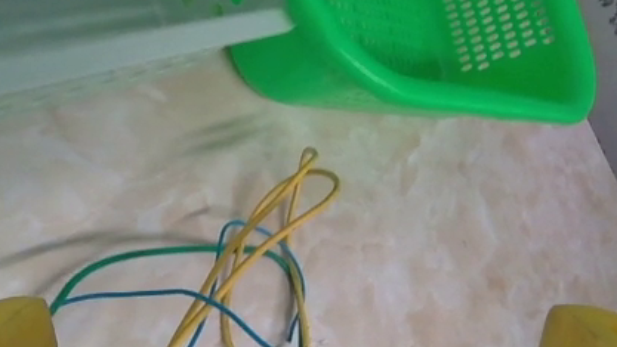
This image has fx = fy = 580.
[request] If this photo were rotated a quarter turn clockwise, which part would the green basket near column 469, row 25 end up in, top or bottom?
[reply] bottom
[request] As a diptych made by cutting this image in two, which panel omits the part of the green basket near column 469, row 25, left or right?
[reply] left
